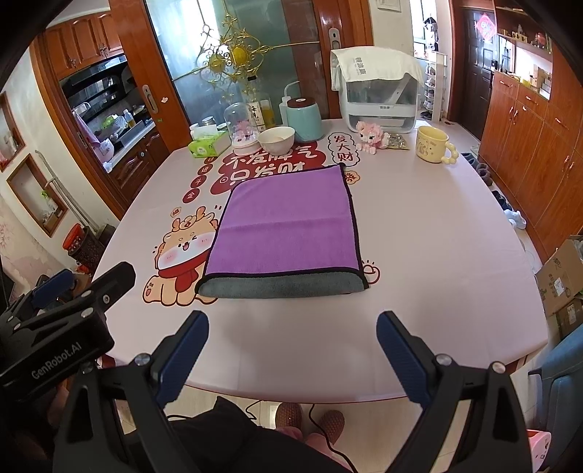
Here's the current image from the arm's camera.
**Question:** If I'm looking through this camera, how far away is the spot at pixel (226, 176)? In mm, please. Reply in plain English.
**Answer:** 610 millimeters from the camera.

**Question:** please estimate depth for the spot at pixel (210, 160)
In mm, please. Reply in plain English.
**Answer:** I'd say 701 millimeters.

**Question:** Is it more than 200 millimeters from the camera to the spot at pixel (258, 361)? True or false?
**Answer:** true

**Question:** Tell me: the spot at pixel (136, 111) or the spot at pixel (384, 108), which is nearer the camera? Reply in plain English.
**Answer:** The spot at pixel (384, 108) is closest.

